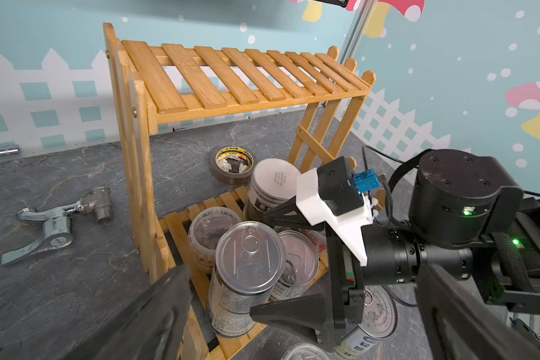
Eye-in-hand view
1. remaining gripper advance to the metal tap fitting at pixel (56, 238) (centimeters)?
16.0
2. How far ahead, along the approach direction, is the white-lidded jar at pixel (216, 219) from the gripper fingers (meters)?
0.190
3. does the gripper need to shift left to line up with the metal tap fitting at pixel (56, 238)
Yes
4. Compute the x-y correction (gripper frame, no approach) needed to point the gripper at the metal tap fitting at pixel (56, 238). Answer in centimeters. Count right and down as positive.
[-31.5, 14.7]
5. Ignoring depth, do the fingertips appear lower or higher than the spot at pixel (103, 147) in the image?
Lower
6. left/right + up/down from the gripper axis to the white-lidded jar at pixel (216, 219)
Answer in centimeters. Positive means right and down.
[-11.8, 14.5]
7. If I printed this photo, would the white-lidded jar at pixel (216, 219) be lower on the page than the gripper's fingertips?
No
